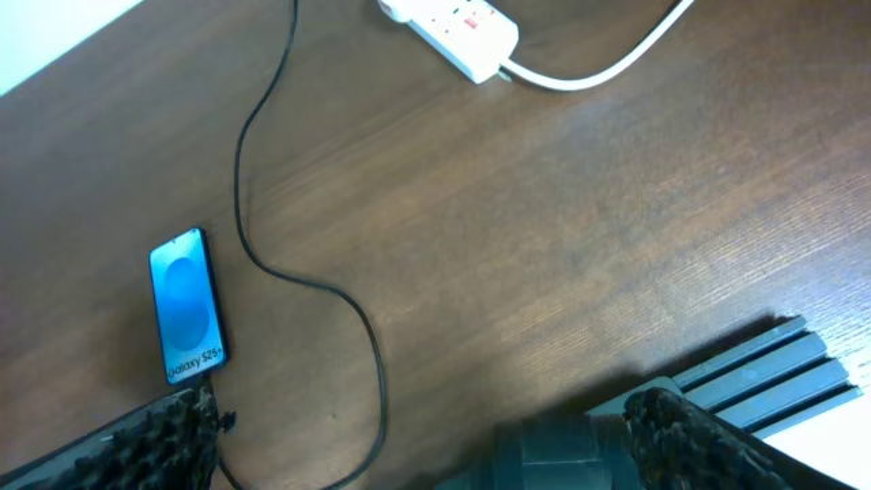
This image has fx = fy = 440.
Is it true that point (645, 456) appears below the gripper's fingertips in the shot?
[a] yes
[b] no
a
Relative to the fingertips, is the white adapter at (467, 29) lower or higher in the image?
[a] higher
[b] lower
a
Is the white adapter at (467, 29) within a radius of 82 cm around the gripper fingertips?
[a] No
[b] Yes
b
